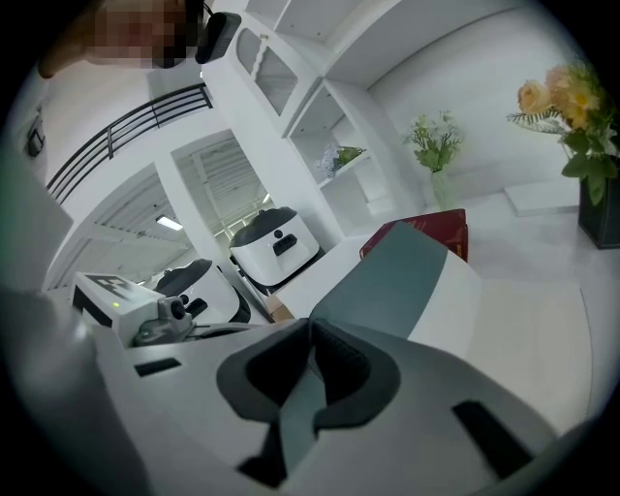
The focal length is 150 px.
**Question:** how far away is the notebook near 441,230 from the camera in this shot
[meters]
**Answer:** 0.227 meters

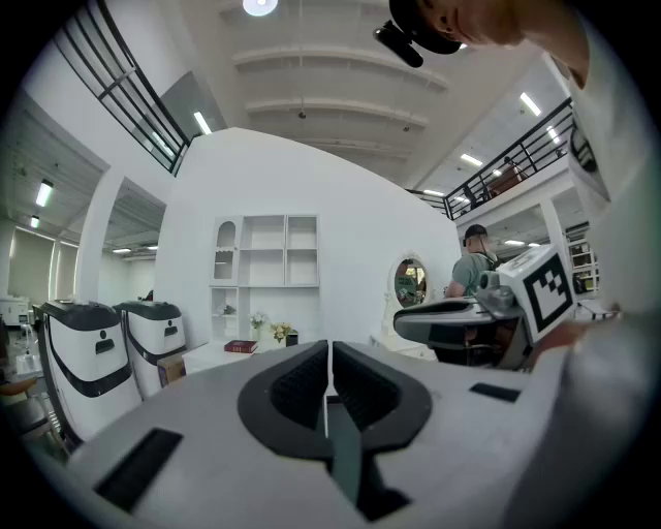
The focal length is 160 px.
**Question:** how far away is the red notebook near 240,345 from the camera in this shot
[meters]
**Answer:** 1.028 meters

